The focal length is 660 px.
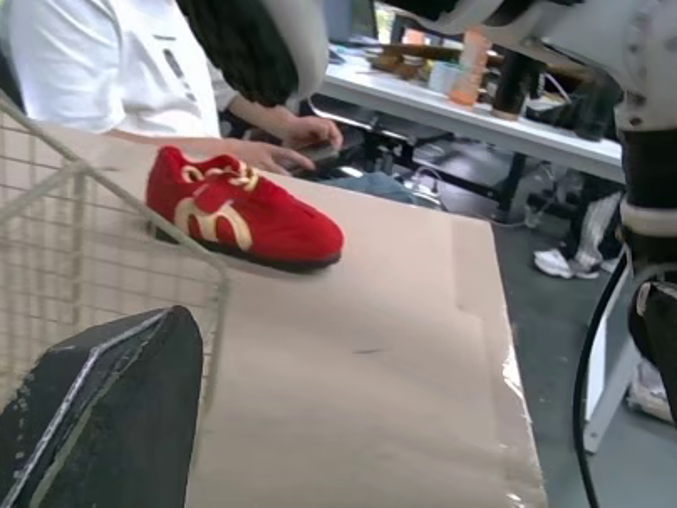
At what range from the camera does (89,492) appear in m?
0.061

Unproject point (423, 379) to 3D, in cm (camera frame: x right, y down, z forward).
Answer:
(5.5, 8.1, 42.5)

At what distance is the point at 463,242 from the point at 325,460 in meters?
0.351

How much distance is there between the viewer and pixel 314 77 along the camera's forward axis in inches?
8.33

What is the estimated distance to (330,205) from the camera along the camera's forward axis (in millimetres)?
668

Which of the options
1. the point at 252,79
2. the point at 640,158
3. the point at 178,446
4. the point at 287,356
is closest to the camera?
the point at 178,446

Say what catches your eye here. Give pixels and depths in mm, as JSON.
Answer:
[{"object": "white shirt", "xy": [93, 36], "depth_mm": 911}]

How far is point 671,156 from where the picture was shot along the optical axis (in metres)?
0.295

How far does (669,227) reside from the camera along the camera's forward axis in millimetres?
307

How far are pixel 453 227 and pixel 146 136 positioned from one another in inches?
17.70

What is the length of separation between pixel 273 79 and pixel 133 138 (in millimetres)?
737

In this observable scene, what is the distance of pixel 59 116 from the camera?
0.899m

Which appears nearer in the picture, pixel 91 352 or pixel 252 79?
pixel 91 352

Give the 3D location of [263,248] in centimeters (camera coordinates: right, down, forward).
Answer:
(-5.6, -0.3, 51.3)

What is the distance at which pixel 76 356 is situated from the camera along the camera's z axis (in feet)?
0.240

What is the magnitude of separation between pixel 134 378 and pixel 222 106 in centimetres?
104.5

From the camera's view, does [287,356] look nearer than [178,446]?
No

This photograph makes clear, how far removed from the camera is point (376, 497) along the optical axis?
0.325 meters
